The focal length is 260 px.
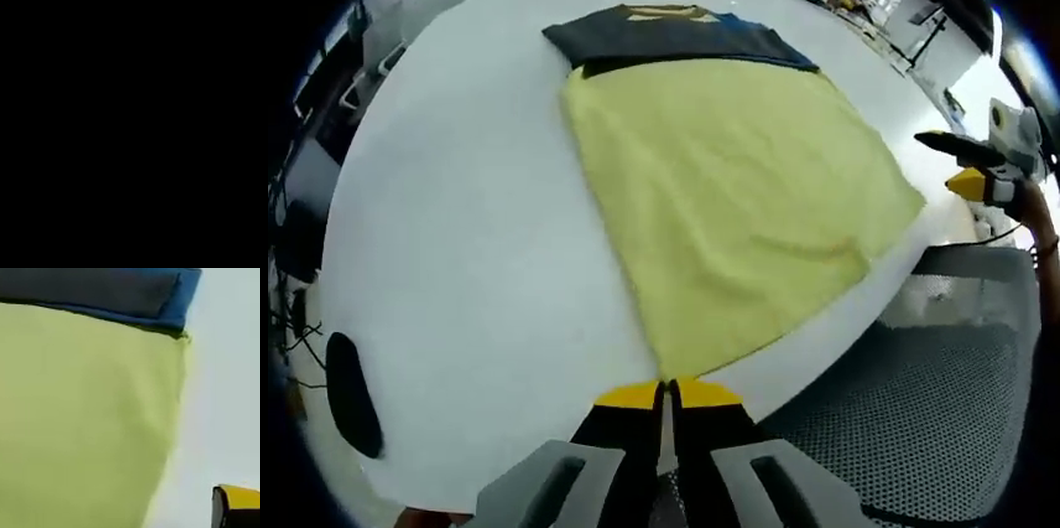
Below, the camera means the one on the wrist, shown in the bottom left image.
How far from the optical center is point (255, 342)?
0.839 ft

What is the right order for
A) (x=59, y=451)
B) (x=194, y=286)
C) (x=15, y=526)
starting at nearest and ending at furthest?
1. (x=15, y=526)
2. (x=59, y=451)
3. (x=194, y=286)

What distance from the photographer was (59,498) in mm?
166

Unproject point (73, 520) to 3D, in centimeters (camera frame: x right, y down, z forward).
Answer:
(-3.2, 8.2, 15.8)

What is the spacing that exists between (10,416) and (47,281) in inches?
8.22

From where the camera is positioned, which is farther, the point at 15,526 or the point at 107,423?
the point at 107,423

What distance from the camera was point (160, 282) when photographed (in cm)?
30.5

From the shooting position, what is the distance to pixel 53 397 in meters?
0.214

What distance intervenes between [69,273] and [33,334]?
4.95 inches

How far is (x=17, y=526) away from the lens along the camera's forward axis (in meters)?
0.152

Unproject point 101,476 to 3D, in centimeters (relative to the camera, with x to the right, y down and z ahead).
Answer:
(-1.7, 5.4, 17.7)

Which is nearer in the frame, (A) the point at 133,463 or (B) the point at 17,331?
(A) the point at 133,463

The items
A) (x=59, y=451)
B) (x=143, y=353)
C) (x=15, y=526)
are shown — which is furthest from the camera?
(x=143, y=353)

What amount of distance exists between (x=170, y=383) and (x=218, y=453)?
2.83 inches

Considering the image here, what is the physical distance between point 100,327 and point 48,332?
57mm

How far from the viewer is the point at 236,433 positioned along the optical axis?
19.8 centimetres

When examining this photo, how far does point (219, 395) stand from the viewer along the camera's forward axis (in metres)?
0.218

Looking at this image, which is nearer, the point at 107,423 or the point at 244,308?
the point at 107,423

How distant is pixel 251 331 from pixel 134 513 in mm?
220

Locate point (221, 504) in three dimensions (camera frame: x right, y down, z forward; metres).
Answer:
(0.039, 0.042, 0.095)

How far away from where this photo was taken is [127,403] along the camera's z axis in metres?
0.212

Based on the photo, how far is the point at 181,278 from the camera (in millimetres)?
315

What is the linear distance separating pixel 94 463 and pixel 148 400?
0.067 metres
